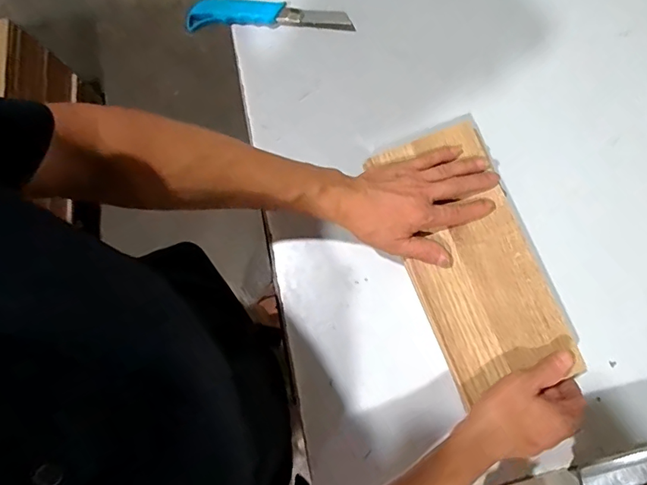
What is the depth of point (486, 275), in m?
0.511
